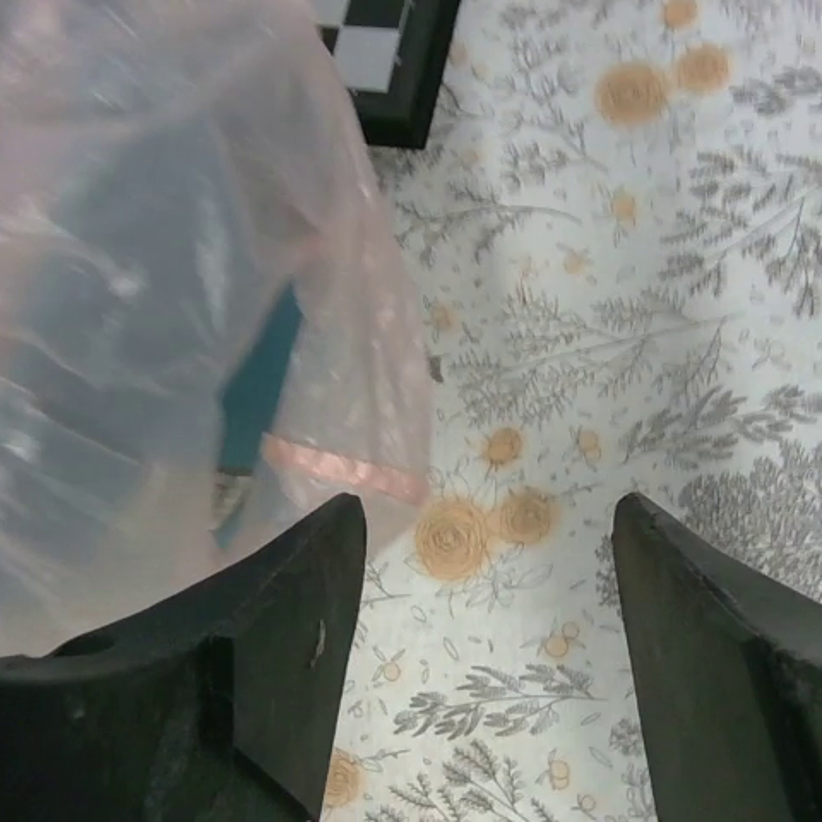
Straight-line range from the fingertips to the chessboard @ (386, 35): 350 millimeters.
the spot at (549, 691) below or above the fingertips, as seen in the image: Below.
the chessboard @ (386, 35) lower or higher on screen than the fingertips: Higher.
